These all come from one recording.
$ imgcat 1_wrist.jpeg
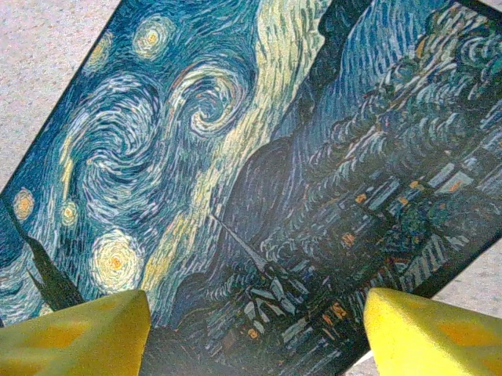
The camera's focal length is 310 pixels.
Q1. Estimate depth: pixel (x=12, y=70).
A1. 32.4 cm.

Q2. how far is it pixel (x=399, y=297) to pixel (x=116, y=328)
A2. 7.3 cm.

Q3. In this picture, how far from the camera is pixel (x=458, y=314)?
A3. 7.3 cm.

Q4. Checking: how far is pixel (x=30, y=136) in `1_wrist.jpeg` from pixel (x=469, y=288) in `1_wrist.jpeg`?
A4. 37.7 cm.

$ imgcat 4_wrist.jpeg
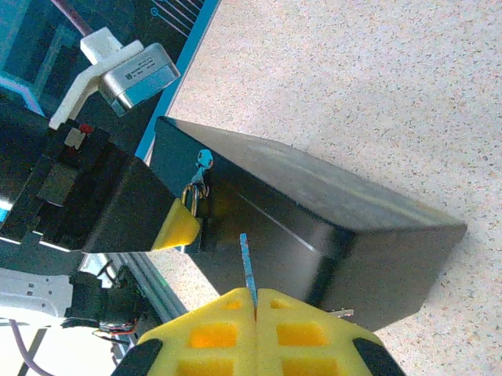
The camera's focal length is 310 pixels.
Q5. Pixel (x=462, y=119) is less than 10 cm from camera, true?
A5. No.

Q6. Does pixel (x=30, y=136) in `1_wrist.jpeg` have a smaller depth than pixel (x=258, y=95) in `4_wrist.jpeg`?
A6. Yes.

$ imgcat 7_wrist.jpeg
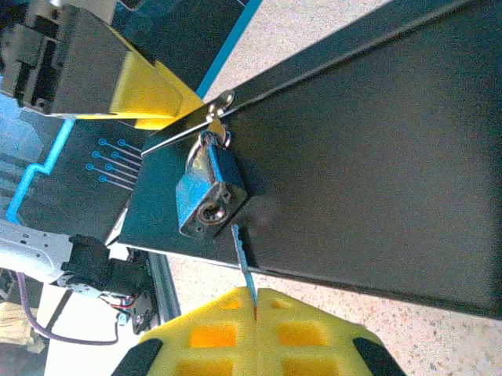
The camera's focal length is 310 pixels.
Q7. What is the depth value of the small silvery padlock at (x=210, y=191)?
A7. 11.8 cm.

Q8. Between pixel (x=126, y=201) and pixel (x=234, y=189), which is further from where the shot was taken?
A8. Pixel (x=126, y=201).

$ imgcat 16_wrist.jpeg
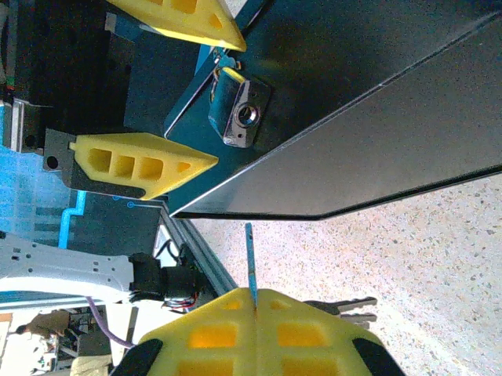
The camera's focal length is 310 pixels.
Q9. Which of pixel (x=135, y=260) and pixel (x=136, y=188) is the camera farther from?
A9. Pixel (x=135, y=260).

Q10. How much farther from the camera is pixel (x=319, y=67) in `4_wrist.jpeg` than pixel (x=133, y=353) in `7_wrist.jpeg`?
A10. 37.7 cm.

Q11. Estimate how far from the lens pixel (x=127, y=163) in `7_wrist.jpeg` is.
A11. 78.9 cm.

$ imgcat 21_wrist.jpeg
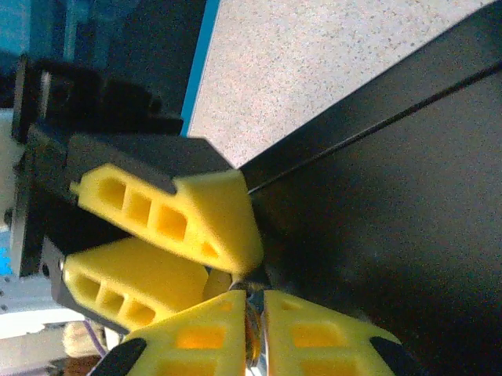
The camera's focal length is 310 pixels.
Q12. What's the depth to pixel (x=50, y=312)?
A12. 40.5 cm.

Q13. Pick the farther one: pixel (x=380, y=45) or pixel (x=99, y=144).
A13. Pixel (x=380, y=45).

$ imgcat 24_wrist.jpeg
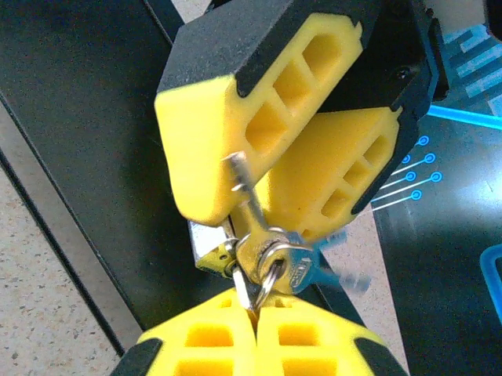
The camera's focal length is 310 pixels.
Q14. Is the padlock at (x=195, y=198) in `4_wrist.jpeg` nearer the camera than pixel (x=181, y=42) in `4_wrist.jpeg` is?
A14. Yes.

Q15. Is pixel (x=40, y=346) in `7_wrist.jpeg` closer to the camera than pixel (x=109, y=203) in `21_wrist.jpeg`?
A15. No.

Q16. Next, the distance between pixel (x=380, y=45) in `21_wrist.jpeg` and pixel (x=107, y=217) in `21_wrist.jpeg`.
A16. 29.4 cm.

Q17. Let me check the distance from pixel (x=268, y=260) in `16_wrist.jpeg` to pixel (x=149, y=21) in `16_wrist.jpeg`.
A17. 33.5 cm.

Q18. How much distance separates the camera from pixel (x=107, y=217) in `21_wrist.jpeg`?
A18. 10.5 cm.

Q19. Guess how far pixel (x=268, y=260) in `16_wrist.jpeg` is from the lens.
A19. 41.6 cm.

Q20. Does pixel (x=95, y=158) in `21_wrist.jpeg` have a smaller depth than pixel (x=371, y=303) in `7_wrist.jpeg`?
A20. Yes.

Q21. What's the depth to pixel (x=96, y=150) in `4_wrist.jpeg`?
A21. 16.2 cm.

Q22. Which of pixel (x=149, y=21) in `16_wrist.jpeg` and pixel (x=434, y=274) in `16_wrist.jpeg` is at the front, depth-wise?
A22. Pixel (x=149, y=21) in `16_wrist.jpeg`.

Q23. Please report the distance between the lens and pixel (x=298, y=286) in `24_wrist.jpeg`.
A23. 9.1 cm.

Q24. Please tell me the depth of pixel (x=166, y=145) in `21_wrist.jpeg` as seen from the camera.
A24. 11.5 cm.

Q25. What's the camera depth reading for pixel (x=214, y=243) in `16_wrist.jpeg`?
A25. 56.2 cm.

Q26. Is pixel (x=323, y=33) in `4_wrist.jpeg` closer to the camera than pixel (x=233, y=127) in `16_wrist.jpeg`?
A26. No.

